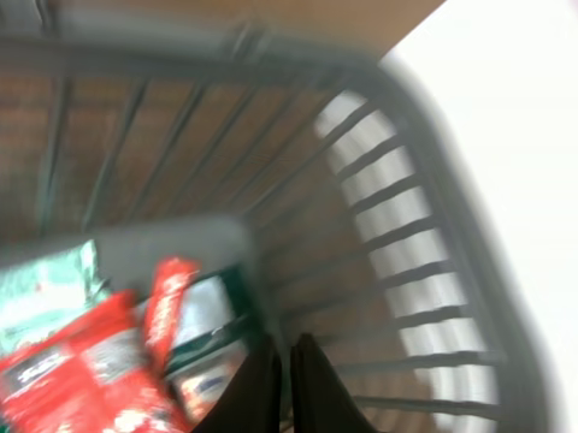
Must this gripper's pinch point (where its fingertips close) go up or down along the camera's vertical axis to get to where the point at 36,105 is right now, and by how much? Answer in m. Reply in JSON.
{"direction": "up", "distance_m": 0.090}

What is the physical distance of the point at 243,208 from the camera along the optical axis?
449 mm

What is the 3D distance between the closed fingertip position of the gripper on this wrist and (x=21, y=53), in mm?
171

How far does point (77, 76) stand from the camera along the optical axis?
0.620 ft

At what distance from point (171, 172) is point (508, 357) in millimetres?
282

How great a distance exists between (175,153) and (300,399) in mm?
249

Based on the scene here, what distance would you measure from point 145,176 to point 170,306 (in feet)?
0.431

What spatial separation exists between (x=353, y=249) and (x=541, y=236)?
0.247 metres

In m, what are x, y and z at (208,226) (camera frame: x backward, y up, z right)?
(-0.435, -0.011, -0.089)

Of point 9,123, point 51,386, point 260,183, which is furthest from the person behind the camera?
point 260,183

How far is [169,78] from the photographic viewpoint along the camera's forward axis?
0.216 meters

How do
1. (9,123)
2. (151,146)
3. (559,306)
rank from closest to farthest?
1. (9,123)
2. (151,146)
3. (559,306)

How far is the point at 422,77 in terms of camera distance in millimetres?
532

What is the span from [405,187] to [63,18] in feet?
0.813

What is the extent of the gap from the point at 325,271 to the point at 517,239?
0.824 ft

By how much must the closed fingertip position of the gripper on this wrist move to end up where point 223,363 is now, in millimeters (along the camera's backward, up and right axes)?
(-276, -107, -60)

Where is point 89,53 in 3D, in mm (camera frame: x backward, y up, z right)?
(-181, 77, -94)

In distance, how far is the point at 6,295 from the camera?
29.7cm

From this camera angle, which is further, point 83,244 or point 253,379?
point 83,244

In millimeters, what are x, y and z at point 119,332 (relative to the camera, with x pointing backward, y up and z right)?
(-325, -98, -143)

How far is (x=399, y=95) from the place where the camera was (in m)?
0.303

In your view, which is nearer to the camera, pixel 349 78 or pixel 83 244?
pixel 349 78

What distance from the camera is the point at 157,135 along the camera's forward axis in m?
0.258

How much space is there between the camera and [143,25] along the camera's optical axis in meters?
0.184

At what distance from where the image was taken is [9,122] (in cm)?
19.7

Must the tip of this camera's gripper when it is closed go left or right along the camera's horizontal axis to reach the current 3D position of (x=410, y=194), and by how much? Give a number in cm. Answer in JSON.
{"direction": "right", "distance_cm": 9.8}

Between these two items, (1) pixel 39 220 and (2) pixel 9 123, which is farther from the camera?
(1) pixel 39 220
